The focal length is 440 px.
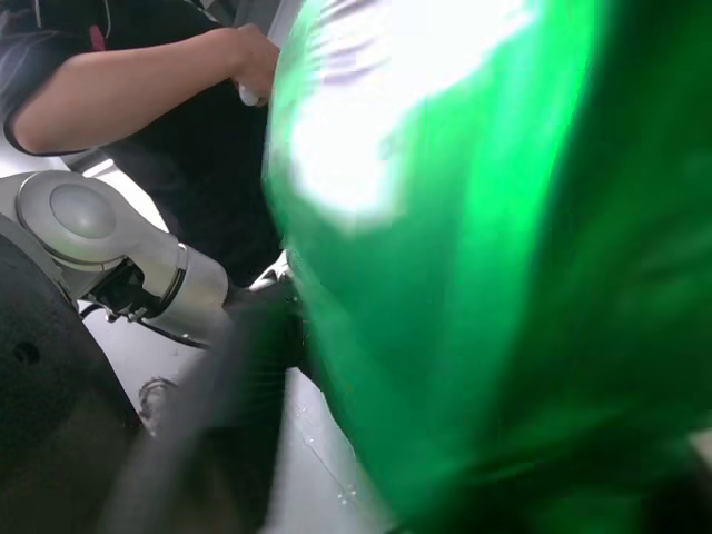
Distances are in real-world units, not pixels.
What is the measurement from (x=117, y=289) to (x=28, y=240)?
0.200ft

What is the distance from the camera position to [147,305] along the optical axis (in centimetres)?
29.2

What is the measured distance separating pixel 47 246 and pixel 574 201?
0.266m

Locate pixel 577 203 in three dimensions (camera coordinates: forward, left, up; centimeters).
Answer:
(7.0, -3.6, 1.0)

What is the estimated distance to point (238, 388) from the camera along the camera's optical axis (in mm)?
62

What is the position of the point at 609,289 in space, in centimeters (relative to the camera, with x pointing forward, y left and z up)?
(6.8, -4.0, -0.4)

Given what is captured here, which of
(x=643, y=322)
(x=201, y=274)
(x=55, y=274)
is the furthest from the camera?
(x=201, y=274)

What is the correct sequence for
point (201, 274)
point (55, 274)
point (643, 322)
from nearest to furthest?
point (643, 322) → point (55, 274) → point (201, 274)

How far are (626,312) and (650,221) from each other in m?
0.015

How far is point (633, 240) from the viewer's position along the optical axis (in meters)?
0.069

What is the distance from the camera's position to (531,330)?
69 millimetres

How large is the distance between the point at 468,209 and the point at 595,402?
0.036 metres

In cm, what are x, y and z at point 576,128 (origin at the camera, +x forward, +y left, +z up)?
(8.4, -4.3, 2.7)

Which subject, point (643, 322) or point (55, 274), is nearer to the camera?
point (643, 322)

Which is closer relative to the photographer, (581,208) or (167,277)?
(581,208)

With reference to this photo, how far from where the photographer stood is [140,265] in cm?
28.5

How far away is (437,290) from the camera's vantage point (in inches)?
2.94

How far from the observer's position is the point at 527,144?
7.2cm

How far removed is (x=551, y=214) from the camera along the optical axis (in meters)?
0.070

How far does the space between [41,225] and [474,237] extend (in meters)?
0.256

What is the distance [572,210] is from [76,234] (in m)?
0.267

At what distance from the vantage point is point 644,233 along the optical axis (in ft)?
0.224

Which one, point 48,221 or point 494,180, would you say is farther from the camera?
point 48,221
